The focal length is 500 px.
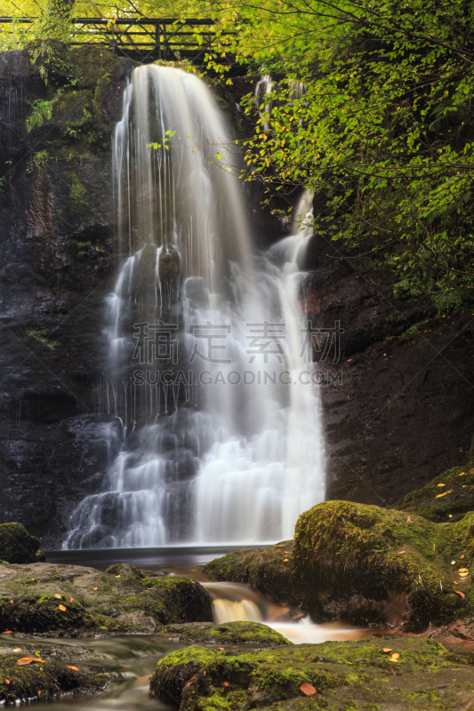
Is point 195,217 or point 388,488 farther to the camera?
point 195,217

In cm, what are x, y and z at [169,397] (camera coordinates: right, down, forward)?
(-166, 103, 1229)

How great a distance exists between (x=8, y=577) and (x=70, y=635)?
128 centimetres

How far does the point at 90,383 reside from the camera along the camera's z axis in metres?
12.4

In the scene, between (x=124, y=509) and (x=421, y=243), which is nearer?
(x=421, y=243)

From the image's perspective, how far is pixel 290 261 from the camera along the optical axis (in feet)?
46.4

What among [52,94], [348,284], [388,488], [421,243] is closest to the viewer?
[421,243]

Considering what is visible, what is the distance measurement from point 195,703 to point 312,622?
2492 mm

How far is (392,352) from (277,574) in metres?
7.05

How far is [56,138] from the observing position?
46.8 feet

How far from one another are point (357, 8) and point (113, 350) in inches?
363

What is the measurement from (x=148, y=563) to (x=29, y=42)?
15.1 meters

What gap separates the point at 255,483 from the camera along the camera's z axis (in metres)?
9.80

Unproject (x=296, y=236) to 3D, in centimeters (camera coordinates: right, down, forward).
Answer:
(173, -345, 1458)

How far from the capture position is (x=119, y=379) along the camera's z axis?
12398 millimetres

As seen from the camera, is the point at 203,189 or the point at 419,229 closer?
the point at 419,229

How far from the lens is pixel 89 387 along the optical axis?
40.5 feet

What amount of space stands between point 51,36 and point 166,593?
16.8 meters

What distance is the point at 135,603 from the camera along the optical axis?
401 cm

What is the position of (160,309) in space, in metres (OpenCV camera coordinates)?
(-1.99, -1.19, 13.07)

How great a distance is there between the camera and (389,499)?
8.69 meters

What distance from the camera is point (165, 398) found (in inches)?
483

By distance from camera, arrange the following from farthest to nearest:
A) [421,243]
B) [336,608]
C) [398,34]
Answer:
[421,243] → [398,34] → [336,608]
